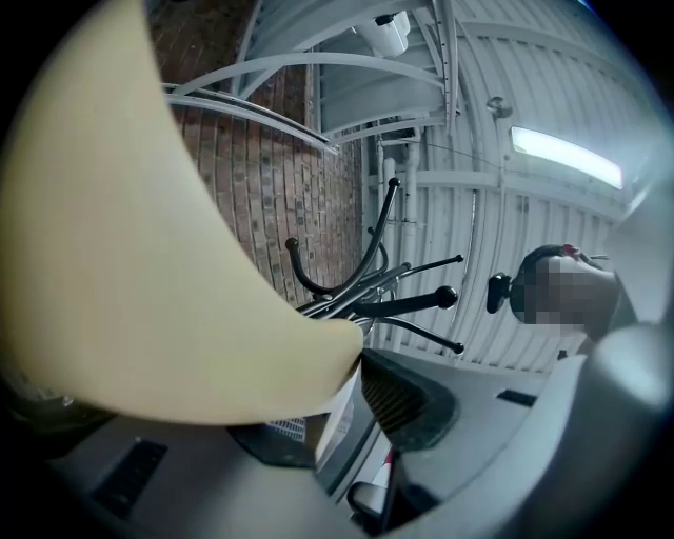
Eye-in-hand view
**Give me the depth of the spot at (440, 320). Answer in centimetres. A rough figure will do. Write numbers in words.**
One hundred fifty-four centimetres

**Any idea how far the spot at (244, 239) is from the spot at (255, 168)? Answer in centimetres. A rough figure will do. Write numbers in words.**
Twenty-eight centimetres

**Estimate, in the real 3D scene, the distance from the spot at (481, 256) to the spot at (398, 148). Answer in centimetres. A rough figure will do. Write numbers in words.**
One hundred twenty-two centimetres

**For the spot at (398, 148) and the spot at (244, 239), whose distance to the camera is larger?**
The spot at (398, 148)

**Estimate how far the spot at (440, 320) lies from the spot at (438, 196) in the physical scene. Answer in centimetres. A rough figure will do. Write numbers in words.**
One hundred twenty-nine centimetres

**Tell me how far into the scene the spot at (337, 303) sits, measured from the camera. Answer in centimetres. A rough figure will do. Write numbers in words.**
Nineteen centimetres

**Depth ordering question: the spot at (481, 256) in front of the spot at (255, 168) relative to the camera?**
No

